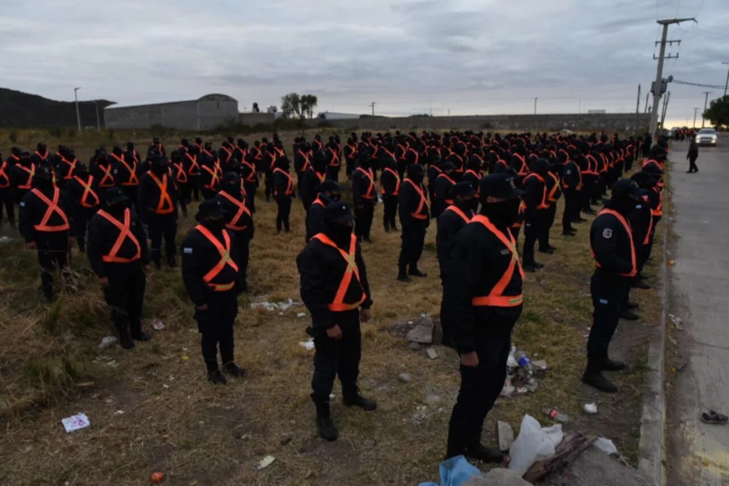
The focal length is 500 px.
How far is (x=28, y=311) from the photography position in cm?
650

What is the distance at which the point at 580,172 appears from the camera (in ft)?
39.9

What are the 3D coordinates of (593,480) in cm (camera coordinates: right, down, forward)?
(151, 156, 327)

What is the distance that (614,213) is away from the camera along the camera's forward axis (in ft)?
15.2

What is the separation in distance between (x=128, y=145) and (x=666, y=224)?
1330cm

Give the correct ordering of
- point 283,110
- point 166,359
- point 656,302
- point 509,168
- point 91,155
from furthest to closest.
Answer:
point 283,110 → point 91,155 → point 509,168 → point 656,302 → point 166,359

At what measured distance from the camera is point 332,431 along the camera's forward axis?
4.05 meters

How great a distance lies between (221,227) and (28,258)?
5.65 meters

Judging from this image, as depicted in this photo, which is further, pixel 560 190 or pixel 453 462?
pixel 560 190

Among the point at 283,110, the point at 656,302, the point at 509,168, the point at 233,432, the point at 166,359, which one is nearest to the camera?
the point at 233,432

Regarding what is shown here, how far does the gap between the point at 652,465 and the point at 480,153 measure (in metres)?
16.2

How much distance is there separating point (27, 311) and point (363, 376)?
475cm

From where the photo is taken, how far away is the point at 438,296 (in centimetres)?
721

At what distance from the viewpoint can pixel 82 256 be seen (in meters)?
8.85

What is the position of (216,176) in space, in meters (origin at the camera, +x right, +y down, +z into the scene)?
(-3.12, -1.41, 10.45)

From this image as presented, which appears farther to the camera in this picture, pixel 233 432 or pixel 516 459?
pixel 233 432

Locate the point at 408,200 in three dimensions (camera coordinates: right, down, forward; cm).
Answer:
(66, -63, 745)

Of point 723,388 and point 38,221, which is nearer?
point 723,388

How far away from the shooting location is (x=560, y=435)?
3623 millimetres

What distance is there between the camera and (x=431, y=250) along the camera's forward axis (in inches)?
394

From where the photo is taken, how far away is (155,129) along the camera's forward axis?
4178cm

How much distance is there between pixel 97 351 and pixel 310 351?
7.99 ft

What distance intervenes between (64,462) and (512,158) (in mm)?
11008
